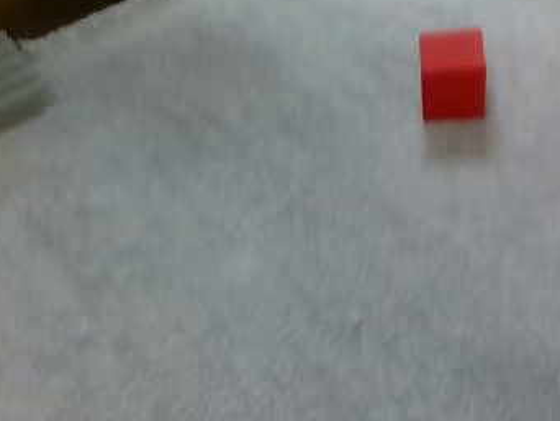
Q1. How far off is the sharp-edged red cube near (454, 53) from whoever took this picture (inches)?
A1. 24.3 in

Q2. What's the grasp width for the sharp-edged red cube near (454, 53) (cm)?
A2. 3.9 cm

